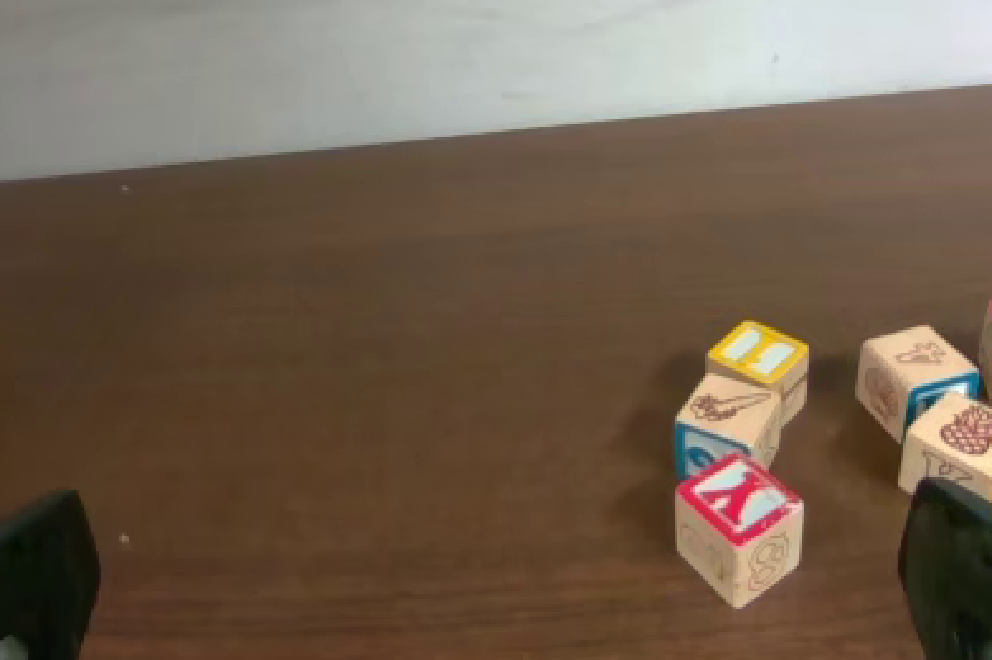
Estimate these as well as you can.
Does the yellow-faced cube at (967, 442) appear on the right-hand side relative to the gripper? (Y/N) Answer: Y
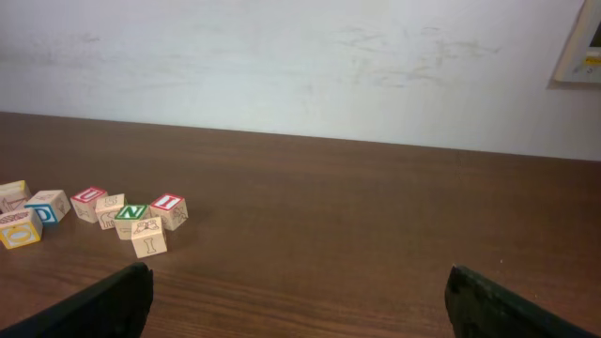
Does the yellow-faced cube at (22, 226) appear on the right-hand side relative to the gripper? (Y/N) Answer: N
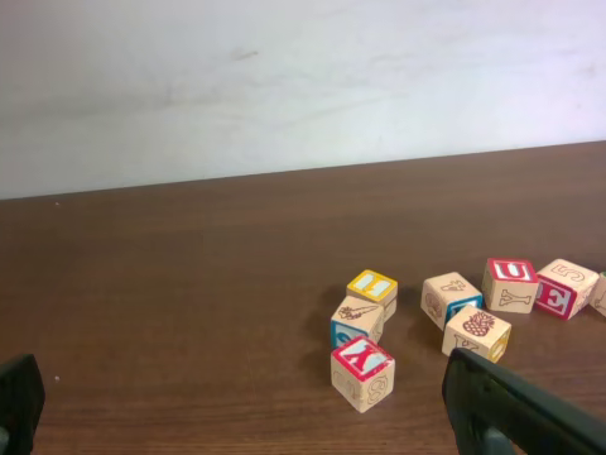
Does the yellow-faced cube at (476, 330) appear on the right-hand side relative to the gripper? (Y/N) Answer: Y
